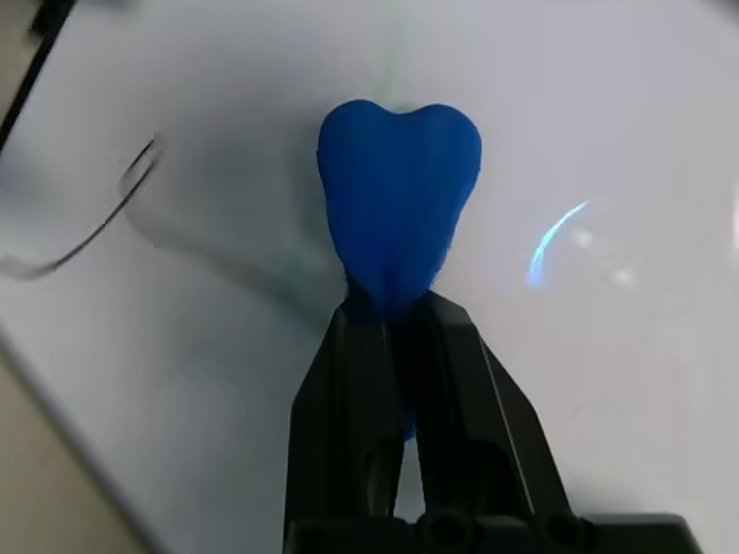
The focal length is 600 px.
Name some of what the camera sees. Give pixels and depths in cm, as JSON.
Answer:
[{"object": "blue eraser", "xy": [398, 197], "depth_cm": 12.1}]

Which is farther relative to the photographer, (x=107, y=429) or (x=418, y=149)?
(x=107, y=429)

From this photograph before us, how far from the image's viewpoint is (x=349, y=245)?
12.3cm

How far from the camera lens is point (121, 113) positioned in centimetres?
19.1

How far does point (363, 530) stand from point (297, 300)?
0.370 feet

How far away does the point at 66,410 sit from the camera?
20.8 centimetres

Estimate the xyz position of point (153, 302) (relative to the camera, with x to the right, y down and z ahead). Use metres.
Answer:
(-0.069, 0.008, 0.195)

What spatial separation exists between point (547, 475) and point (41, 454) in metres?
0.19

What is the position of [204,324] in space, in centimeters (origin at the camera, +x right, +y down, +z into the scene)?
(-5.1, 1.5, 19.0)

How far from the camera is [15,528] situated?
204 mm

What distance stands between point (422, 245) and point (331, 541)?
6.7cm

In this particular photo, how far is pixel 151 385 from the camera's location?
199mm

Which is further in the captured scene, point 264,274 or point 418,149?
point 264,274

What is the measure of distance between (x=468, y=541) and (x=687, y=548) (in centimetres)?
2.4

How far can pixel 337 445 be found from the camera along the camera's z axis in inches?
3.37

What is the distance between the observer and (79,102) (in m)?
0.20

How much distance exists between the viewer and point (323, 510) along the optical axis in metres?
0.08
